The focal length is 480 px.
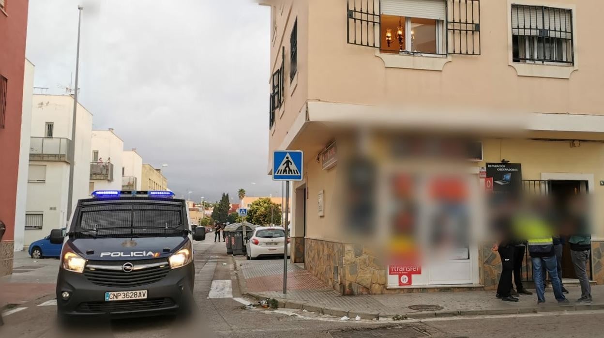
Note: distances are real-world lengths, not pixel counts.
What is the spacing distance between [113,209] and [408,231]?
227 inches

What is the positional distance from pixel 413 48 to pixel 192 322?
6997 millimetres

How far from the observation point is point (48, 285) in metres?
12.4

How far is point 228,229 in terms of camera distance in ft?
78.7

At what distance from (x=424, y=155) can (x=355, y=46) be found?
2.68 meters

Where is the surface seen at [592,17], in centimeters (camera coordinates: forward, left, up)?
(1073, -651, 341)

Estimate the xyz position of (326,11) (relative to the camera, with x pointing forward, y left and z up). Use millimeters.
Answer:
(9789, -500, 3214)

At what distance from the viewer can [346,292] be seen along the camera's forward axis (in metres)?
9.51

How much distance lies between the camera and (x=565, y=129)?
33.0ft

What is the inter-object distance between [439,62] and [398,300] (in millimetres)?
4925

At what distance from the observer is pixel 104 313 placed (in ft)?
21.1

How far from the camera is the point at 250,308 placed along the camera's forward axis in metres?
8.81

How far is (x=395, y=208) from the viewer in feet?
32.7

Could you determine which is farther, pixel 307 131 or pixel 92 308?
pixel 307 131

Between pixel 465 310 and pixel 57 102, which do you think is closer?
pixel 465 310

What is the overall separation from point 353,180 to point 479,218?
2856 mm

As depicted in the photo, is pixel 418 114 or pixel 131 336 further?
pixel 418 114

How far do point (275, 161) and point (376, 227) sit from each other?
8.12 ft

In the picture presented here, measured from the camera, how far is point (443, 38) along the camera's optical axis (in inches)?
407

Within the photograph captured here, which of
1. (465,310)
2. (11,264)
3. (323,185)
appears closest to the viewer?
(465,310)

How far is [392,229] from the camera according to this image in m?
9.89

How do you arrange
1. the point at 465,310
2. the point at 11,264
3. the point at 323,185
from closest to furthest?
the point at 465,310
the point at 323,185
the point at 11,264

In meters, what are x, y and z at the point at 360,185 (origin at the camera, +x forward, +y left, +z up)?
(10.01, -1.23, -0.34)
